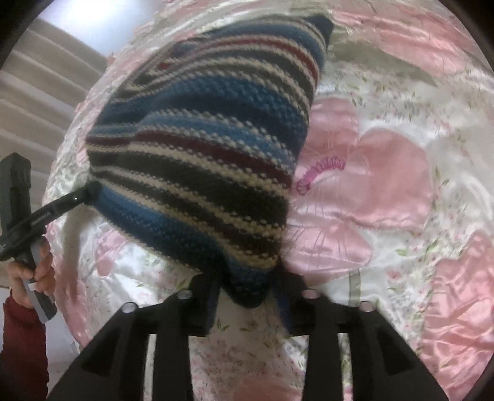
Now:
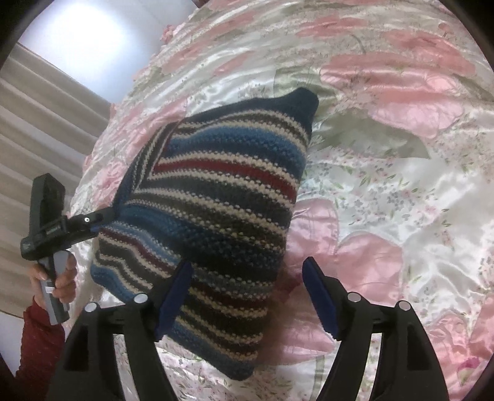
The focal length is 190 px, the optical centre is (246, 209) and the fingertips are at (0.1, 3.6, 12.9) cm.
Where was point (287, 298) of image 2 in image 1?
[308, 188]
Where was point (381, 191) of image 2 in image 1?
[397, 98]
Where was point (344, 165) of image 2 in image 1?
[358, 74]
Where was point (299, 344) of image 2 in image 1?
[326, 253]
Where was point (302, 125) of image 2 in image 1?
[321, 33]
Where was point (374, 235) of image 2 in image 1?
[395, 133]
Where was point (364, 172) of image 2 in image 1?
[379, 82]
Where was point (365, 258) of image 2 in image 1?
[390, 152]
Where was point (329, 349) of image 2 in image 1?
[364, 261]
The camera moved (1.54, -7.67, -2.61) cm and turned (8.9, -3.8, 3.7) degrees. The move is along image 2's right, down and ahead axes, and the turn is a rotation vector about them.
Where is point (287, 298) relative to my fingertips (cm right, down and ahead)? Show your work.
In image 1: (308, 188)
Lens distortion: too large to triangulate
Estimated depth ≈ 15.3 cm
Right of the camera ≈ 3.6 cm
Down from the camera ≈ 7.9 cm
Offset = (right, down, depth) − fingertips = (3.6, 7.9, 15.3) − (0.1, 3.6, 12.9) = (3.5, 4.3, 2.4) cm
Between the fingers? no
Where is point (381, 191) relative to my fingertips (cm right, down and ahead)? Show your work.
In image 1: (397, 98)
Lens distortion: too large to triangulate
Estimated depth ≈ 14.1 cm
Right of the camera ≈ 12.4 cm
Down from the camera ≈ -1.7 cm
Offset = (right, down, depth) − fingertips = (12.4, -1.7, 14.1) − (0.1, 3.6, 12.9) = (12.3, -5.3, 1.2) cm
Between the fingers? no
